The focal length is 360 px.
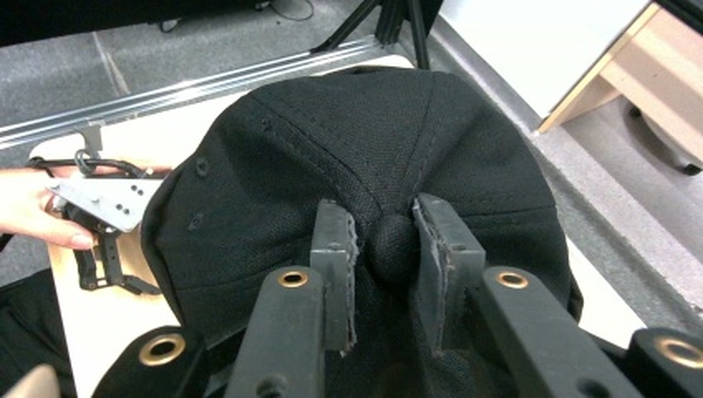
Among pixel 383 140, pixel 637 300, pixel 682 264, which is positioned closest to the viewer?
pixel 383 140

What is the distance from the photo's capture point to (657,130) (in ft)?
5.17

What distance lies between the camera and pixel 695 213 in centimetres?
145.8

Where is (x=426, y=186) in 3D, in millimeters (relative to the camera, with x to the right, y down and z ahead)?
(24, -4, 113)

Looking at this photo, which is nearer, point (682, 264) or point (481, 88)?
point (682, 264)

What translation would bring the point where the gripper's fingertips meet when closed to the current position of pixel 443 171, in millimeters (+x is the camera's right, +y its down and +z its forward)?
(22, -18, 7)

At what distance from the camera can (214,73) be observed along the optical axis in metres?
1.44

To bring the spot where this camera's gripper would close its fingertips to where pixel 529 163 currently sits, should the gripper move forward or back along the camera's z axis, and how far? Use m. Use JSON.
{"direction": "forward", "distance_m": 0.024}

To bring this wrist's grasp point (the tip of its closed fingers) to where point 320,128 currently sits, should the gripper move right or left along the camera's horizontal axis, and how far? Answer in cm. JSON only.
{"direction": "left", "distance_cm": 1.8}

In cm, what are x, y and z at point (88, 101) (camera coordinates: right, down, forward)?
(-93.1, -34.9, 127.2)

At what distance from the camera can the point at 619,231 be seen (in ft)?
4.42

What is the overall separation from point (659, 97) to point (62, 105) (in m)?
2.01

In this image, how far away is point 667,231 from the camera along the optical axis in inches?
54.56

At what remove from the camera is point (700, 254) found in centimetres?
135.3

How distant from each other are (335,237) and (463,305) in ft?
0.10

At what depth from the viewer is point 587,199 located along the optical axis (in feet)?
4.60

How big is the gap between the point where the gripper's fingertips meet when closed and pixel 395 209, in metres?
0.01

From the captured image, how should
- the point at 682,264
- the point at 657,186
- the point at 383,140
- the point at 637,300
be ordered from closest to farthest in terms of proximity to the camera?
1. the point at 383,140
2. the point at 637,300
3. the point at 682,264
4. the point at 657,186

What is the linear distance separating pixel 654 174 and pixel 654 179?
0.03m

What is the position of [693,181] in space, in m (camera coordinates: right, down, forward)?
(1.492, -0.080, 1.552)

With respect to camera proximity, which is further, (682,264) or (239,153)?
(682,264)

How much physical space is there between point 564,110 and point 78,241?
1624 mm

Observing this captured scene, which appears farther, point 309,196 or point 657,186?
point 657,186

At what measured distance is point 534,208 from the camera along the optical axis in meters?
0.12

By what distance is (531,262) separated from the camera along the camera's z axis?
12.6 centimetres

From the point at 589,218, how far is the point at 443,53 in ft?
3.23

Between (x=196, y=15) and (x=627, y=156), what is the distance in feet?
6.44
